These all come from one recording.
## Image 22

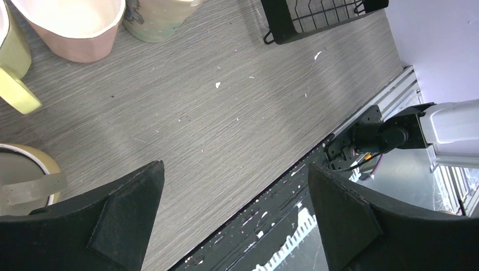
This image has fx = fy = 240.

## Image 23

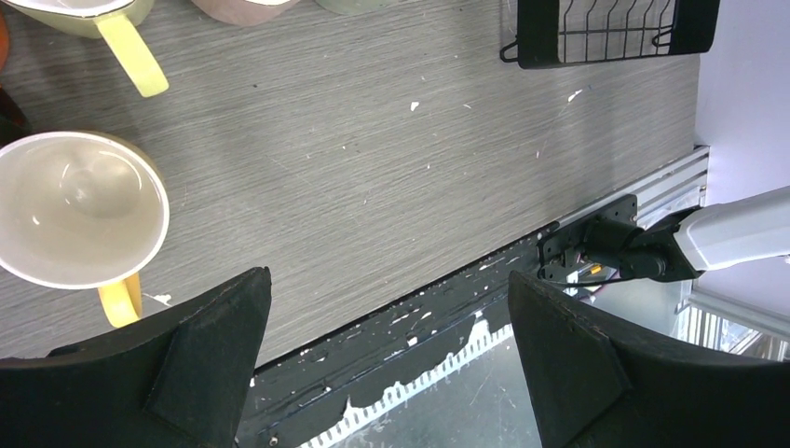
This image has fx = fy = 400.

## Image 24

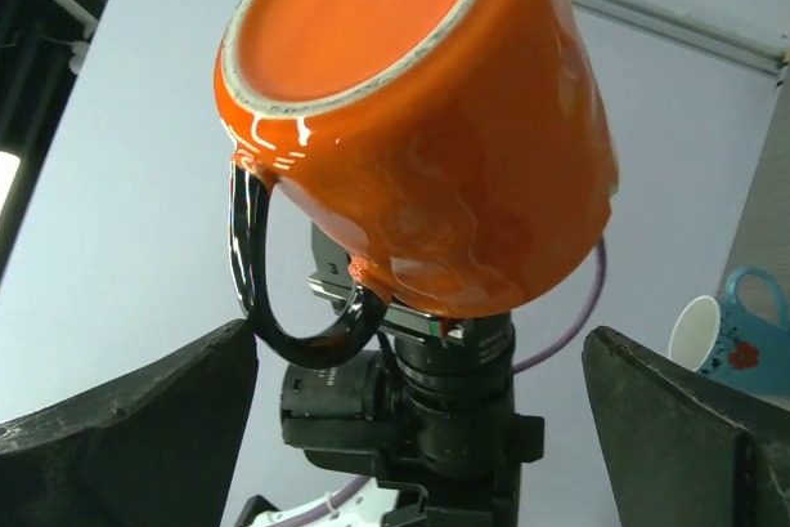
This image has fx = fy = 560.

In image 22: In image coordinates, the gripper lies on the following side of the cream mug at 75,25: right.
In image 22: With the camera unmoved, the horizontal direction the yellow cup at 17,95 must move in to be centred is right.
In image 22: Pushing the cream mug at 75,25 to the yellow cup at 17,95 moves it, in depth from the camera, closer
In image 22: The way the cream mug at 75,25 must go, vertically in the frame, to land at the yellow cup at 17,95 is down.
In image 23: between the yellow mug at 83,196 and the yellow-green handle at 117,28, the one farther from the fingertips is the yellow mug.
